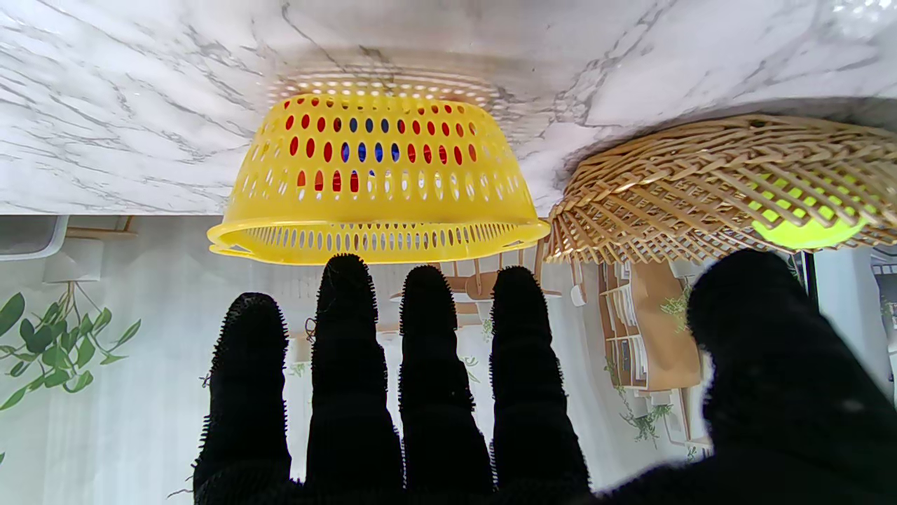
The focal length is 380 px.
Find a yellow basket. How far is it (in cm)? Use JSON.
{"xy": [381, 179], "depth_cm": 15.5}
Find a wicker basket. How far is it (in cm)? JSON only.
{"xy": [668, 200], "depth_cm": 22.5}
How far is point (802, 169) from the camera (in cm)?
20.6
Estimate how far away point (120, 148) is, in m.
0.235
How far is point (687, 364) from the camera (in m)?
0.972
